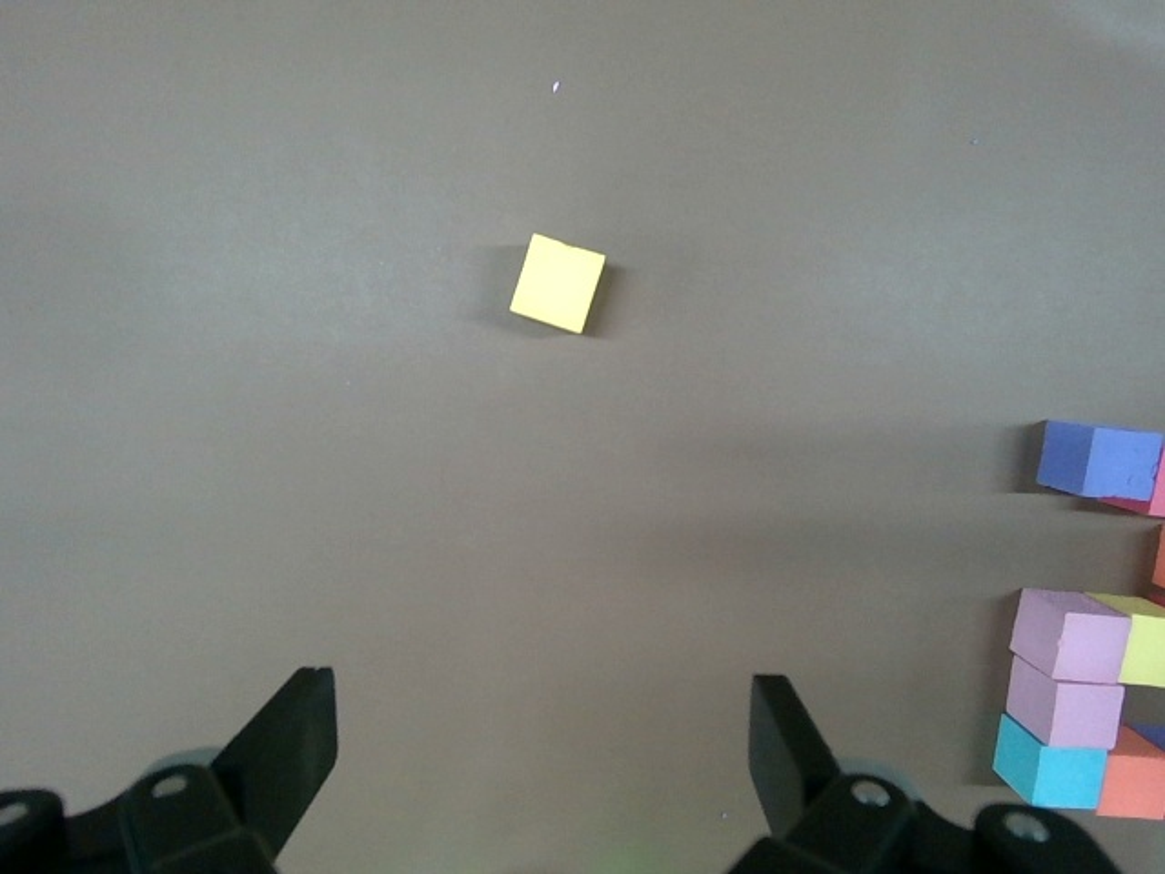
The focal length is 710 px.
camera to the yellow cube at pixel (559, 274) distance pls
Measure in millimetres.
Roughly 550 millimetres.
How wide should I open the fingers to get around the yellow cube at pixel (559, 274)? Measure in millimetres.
About 58 millimetres.
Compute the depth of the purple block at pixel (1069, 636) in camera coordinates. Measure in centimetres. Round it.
Estimated at 60 centimetres.
